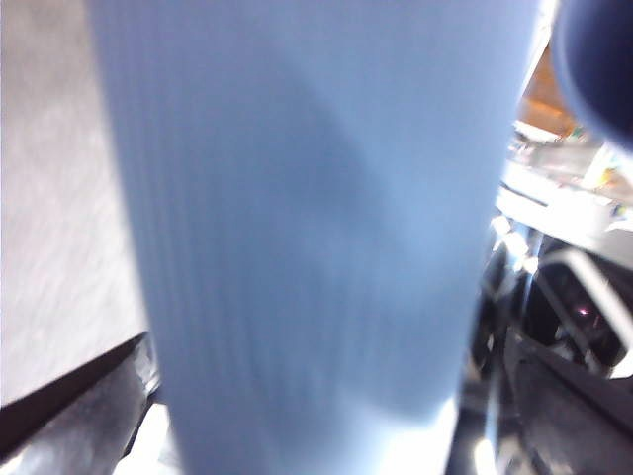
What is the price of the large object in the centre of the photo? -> The photo cannot show its price.
does the spot at pixel (449, 124) exceed 20 cm in distance from the camera -> no
I want to know how far the ribbed blue cup wall at (307, 218) is from the camera. -> I'd say 8.3 cm.
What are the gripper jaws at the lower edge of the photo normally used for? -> They are normally used for grasping and holding objects.
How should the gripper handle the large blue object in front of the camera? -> It should close gently and evenly on both sides of the object, so as not to crush it or let it slip.
How far is the spot at pixel (312, 188) from where the picture was taken? -> Somewhere near 8.1 cm.
From where the camera sits, does the spot at pixel (28, 134) lie nearer than the spot at pixel (154, 303)? -> no
